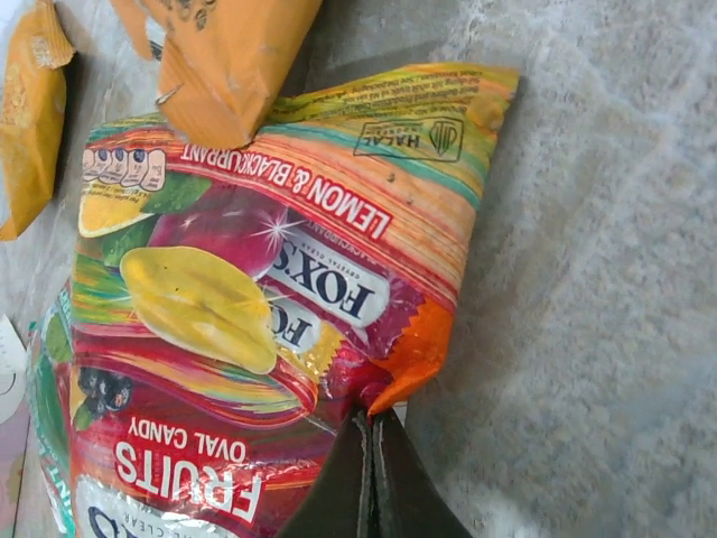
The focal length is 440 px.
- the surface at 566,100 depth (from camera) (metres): 0.083
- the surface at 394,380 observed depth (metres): 0.088
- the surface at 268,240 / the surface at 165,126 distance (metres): 0.059
